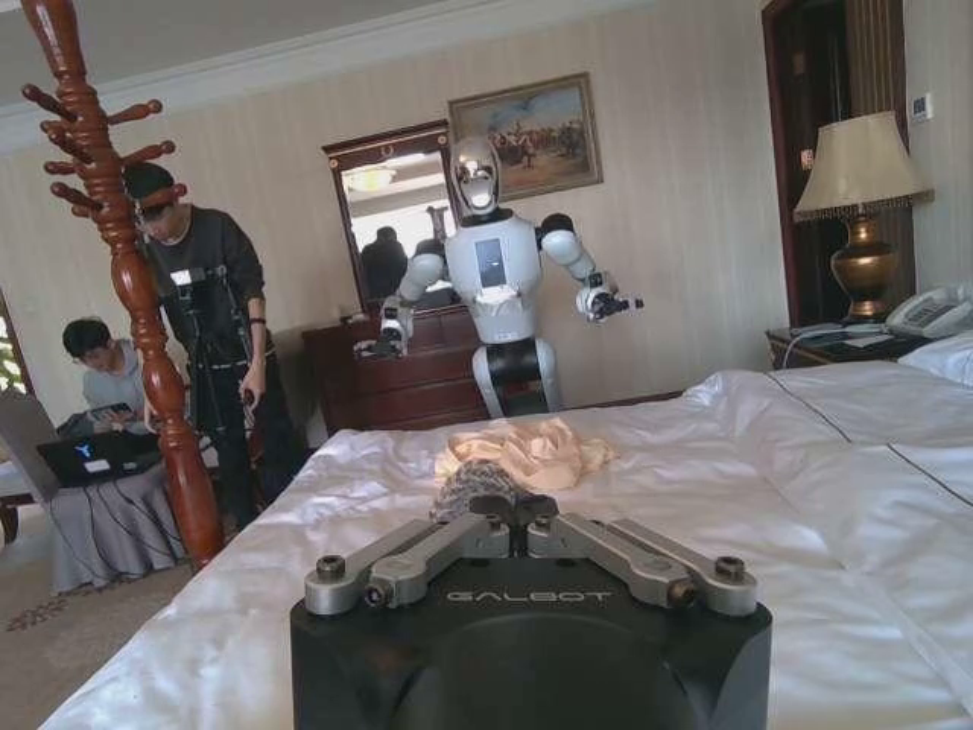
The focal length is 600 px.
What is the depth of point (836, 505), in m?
0.85
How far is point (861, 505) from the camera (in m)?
0.81
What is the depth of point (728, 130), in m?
3.34
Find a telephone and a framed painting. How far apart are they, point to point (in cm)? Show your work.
Telephone: at (931, 312), depth ≈ 188.5 cm
Framed painting: at (525, 137), depth ≈ 342.7 cm
Difference in the image plane ≈ 165.1 cm
Depth difference = 342.7 - 188.5 = 154.2 cm
Distance = sqrt(difference in the image plane^2 + depth difference^2) = sqrt(165.1^2 + 154.2^2) = 225.9 cm
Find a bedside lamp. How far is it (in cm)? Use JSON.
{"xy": [862, 206], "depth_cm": 205.7}
